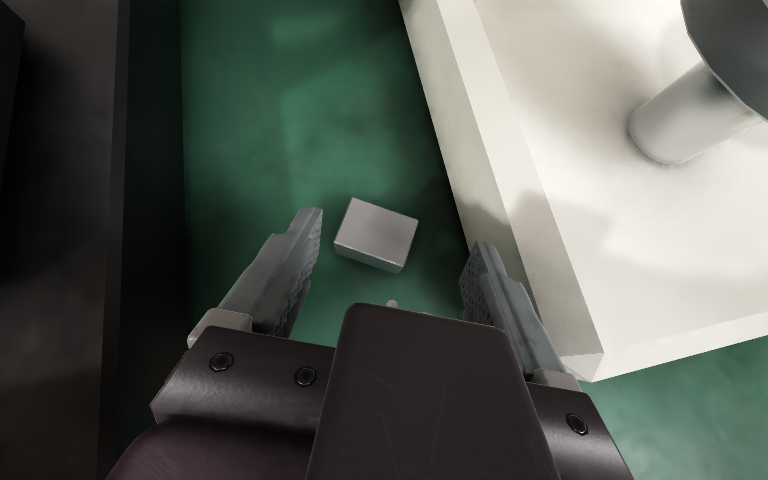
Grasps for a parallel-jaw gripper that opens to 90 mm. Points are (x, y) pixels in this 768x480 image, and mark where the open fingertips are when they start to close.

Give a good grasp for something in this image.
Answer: [[361, 277], [386, 206]]

